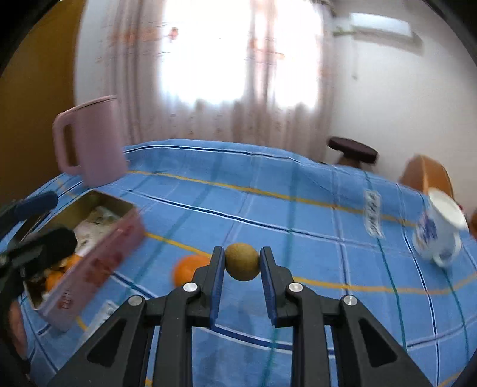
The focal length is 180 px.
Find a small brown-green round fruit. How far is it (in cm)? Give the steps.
Location: (242, 265)
Opposite edges: (241, 242), (242, 281)
Apparent span = √((242 - 241)² + (281 - 242)²) = 39 px
Actual span ≈ 2.7 cm
Distance from the camera = focal length · actual span / apparent span = 180 · 2.7 / 39 = 12.5 cm
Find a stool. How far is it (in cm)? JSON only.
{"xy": [357, 153], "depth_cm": 154.6}
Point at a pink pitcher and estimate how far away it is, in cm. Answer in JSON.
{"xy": [95, 121], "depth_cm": 28.7}
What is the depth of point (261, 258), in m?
0.114
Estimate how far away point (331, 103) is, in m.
1.847
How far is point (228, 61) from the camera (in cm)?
99.1
